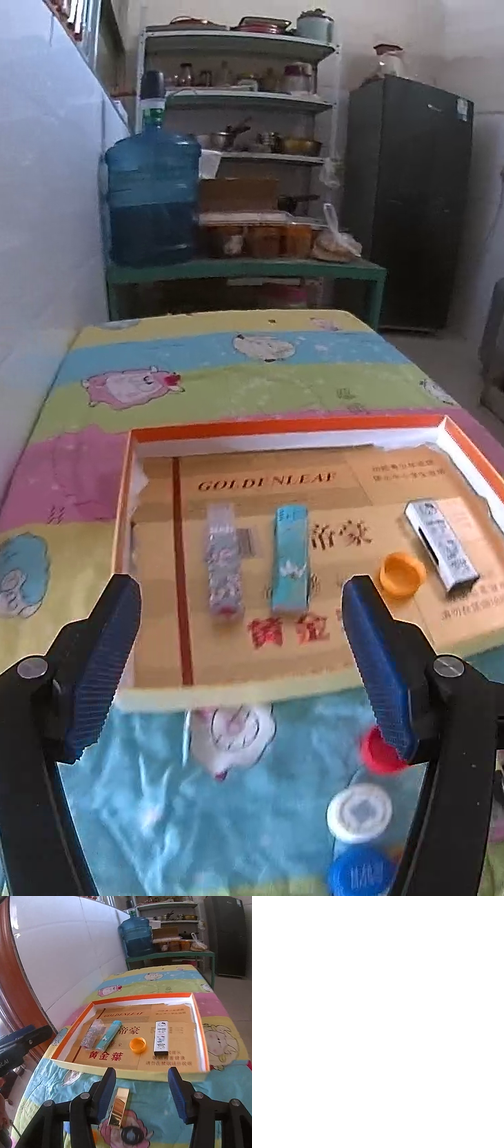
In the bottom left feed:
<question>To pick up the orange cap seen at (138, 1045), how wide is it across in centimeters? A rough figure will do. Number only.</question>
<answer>3</answer>
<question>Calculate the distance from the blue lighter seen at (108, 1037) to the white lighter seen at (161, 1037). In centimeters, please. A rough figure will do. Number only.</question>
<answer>11</answer>
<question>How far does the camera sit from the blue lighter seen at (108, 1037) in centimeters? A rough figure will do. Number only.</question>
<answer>27</answer>
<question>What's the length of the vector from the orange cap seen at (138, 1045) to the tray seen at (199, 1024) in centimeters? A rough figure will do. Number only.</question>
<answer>12</answer>
